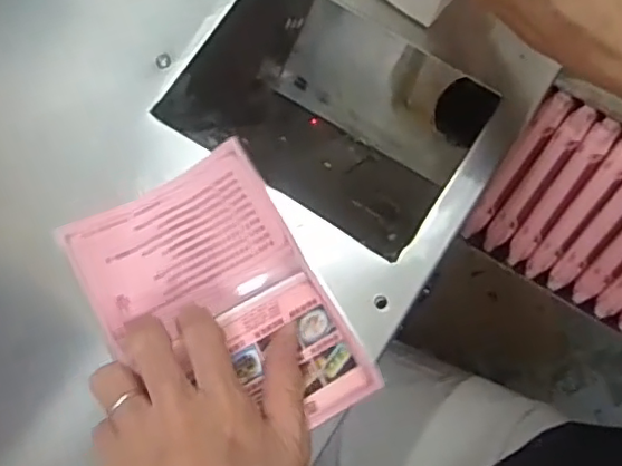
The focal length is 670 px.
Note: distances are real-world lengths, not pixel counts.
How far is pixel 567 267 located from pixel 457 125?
5.81 inches

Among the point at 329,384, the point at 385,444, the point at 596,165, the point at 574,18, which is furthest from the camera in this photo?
the point at 385,444

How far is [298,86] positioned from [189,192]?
21.8 cm

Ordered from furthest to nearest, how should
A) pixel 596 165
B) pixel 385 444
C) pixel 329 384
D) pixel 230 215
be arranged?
1. pixel 385 444
2. pixel 596 165
3. pixel 230 215
4. pixel 329 384

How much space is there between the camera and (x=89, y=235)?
1.215 ft

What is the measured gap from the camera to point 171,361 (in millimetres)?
312

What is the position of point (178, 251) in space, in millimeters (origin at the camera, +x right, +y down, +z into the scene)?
(-76, 11, 379)

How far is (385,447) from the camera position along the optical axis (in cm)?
50.4

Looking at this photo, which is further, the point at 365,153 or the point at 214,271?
the point at 365,153

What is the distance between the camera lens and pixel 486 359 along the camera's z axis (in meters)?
1.009

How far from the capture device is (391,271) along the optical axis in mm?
372

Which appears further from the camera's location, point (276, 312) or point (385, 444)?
point (385, 444)

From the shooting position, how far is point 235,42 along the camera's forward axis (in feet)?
1.634

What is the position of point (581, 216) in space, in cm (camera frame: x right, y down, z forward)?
(18.3, -1.1, 45.1)

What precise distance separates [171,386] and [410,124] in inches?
12.67

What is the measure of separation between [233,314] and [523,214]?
228 millimetres

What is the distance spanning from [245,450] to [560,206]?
10.90 inches

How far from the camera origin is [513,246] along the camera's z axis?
18.61 inches

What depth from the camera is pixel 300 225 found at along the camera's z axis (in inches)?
14.90

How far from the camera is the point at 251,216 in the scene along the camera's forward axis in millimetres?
382

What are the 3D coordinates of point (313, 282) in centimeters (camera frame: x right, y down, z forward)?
(0.1, 2.7, 36.5)

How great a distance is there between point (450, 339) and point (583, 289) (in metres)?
0.553

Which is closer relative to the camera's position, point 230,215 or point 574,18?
point 574,18
